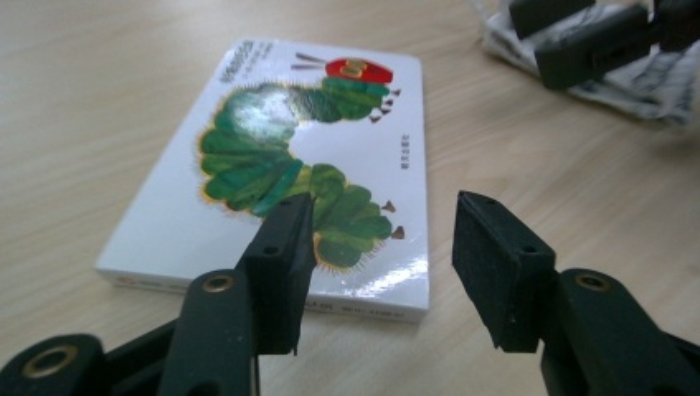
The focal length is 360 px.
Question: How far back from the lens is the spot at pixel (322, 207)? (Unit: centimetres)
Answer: I'd say 15.7 centimetres.

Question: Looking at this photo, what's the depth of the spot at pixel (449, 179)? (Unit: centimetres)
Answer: 19.3 centimetres, roughly.

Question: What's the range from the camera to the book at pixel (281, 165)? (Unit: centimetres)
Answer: Depth: 17.0 centimetres.

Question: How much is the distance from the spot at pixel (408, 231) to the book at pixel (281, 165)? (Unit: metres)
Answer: Best guess: 0.067 metres.

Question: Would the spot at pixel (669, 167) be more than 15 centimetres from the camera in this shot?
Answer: Yes.

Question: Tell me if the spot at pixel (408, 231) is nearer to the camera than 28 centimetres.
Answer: Yes.

